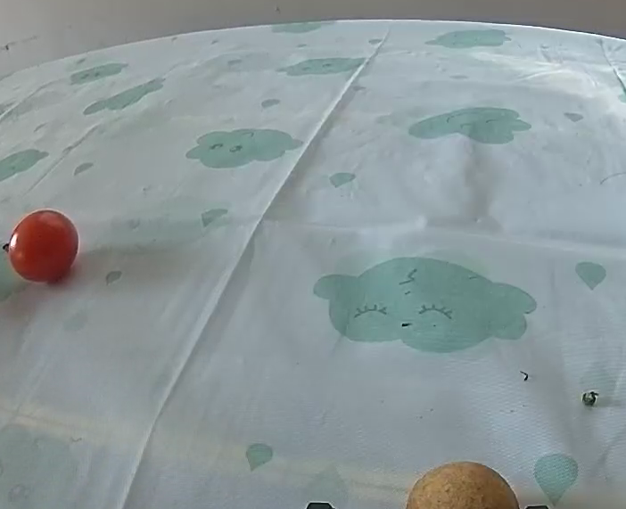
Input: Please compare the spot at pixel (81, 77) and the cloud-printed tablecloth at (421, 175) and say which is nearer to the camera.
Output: The cloud-printed tablecloth at (421, 175)
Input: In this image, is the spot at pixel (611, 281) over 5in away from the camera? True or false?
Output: True
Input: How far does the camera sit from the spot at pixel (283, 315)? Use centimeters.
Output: 18.1cm
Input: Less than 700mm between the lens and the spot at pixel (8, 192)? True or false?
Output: True
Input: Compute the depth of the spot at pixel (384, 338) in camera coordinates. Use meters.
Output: 0.166m
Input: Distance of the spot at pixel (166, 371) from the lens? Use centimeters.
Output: 16.9cm
